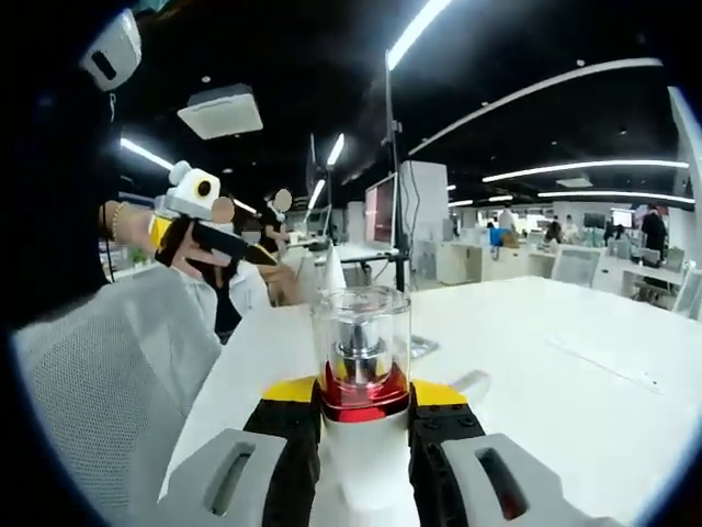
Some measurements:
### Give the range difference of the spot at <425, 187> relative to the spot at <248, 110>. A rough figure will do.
~2.4 metres

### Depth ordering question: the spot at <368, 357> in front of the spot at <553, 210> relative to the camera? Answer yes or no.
yes

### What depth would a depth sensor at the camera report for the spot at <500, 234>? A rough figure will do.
~2.6 metres

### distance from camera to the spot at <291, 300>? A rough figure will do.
~1.9 metres

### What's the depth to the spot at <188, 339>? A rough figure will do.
~0.3 metres

